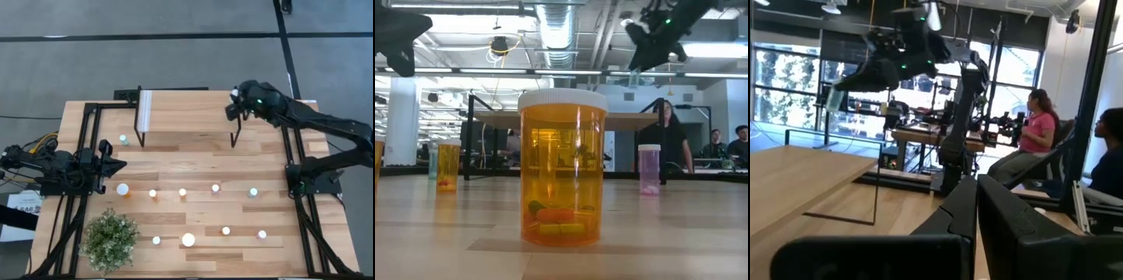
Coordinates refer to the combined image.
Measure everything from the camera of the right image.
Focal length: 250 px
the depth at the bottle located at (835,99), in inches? 19.1 in.
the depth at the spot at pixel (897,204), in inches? 26.4 in.
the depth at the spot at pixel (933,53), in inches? 22.1 in.
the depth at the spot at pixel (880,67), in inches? 17.9 in.
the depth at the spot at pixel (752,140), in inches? 149.2 in.
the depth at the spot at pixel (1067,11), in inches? 140.4 in.
